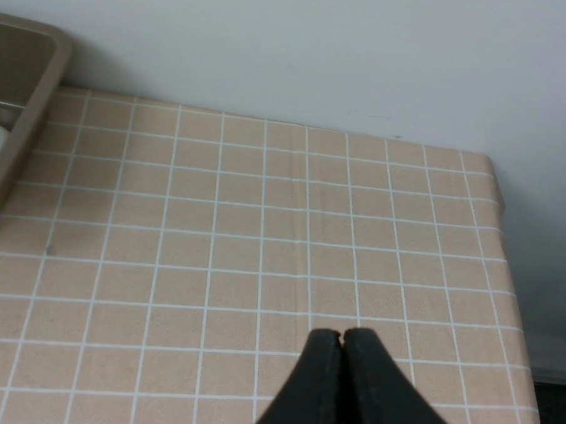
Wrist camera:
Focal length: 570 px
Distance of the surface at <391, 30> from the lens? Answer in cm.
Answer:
55.0
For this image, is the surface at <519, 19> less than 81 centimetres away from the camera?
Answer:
yes
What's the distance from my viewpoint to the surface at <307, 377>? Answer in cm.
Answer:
9.3
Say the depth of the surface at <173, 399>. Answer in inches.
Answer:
18.4
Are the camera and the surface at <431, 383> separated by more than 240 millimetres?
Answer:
yes
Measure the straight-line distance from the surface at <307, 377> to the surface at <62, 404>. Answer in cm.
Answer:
41.8
